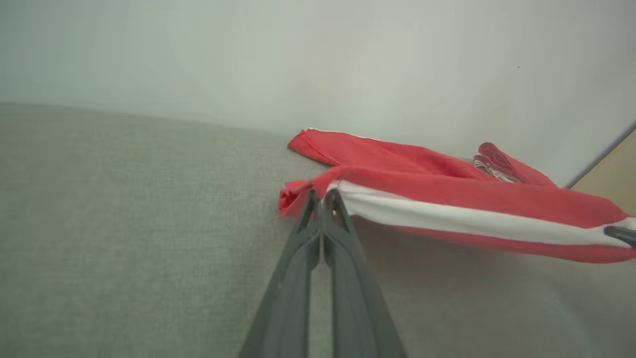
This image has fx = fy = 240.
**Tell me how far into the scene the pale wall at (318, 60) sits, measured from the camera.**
Close to 45.3 cm.

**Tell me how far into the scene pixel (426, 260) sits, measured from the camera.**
Close to 26.3 cm.

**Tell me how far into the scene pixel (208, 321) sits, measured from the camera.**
Close to 15.0 cm.

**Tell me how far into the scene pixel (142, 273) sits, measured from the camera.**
Close to 15.9 cm.

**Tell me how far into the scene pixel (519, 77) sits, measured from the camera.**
Close to 60.7 cm.

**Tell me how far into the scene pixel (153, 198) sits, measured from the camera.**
Close to 21.2 cm.

